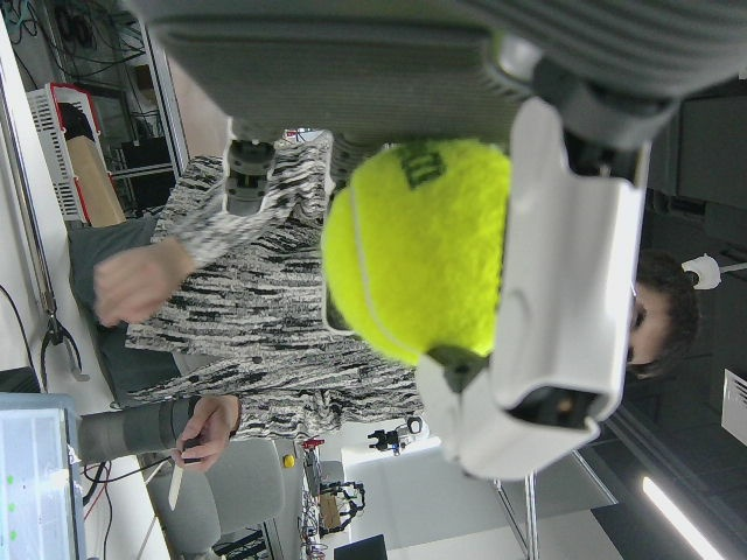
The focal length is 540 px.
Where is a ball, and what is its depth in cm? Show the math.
Position in the image: (416, 222)
Edge pixels: (401, 361), (422, 141)
Apparent span = sqrt((422 - 401)^2 + (361 - 141)^2) = 221 px
Actual span ≈ 4.7 cm
Depth = focal length * actual span / apparent span = 540 * 4.7 / 221 = 11.5 cm
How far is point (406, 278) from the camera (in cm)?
10.7
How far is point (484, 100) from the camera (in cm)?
9.4
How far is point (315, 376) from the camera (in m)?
1.009
